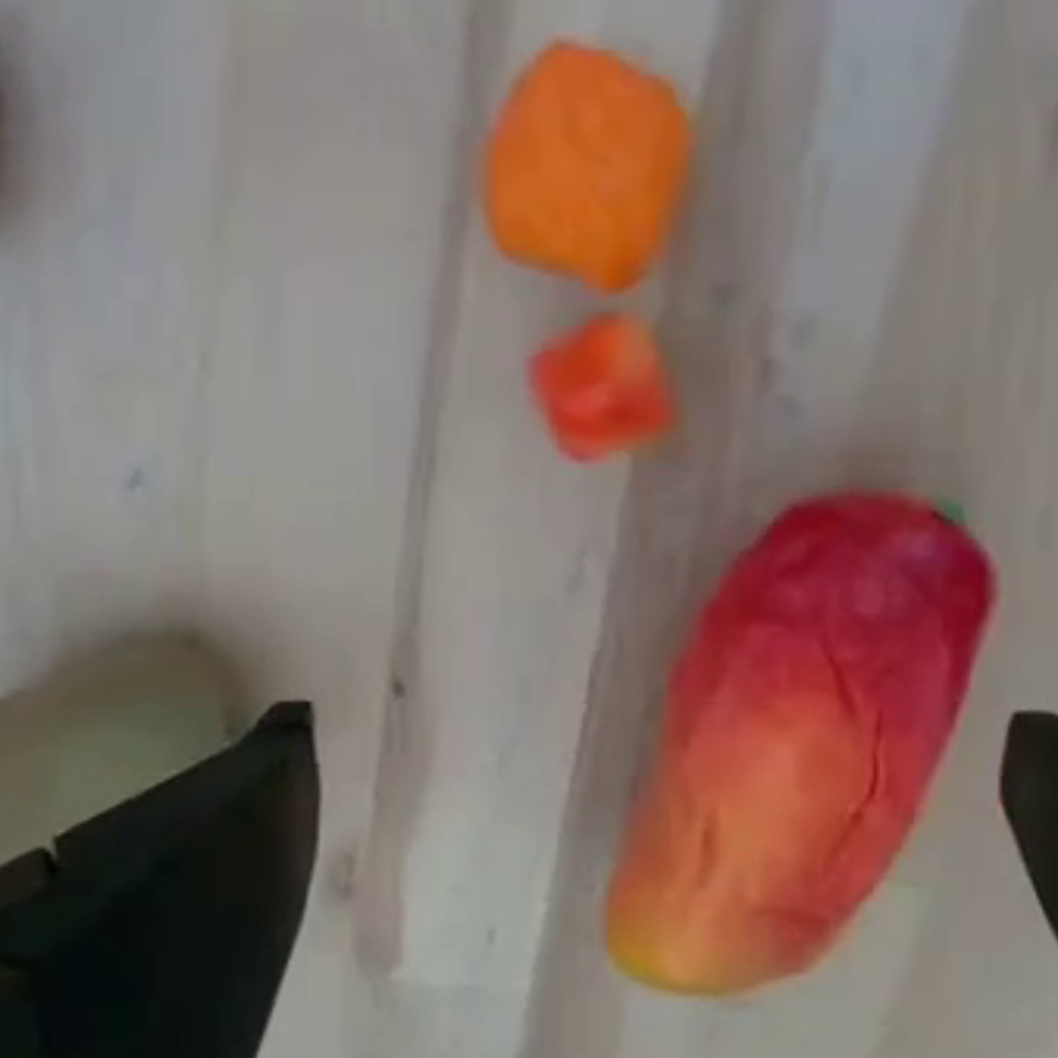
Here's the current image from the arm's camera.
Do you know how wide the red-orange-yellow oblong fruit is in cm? 5.1cm
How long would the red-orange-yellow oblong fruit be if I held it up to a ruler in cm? 11.2cm
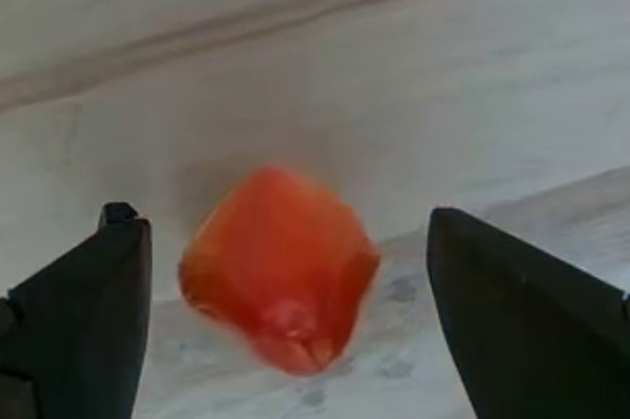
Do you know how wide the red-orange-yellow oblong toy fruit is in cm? 2.7cm
